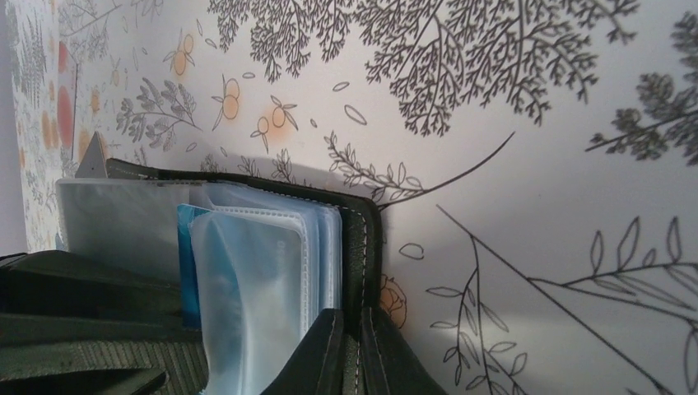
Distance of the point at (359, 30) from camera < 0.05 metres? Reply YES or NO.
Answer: NO
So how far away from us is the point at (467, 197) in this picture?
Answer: 0.077 metres, roughly.
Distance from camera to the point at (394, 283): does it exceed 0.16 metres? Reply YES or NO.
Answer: NO
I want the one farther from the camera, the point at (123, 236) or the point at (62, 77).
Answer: The point at (62, 77) sits farther back.
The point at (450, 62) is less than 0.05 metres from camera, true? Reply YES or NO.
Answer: NO
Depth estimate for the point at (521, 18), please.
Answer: Depth: 0.067 metres.
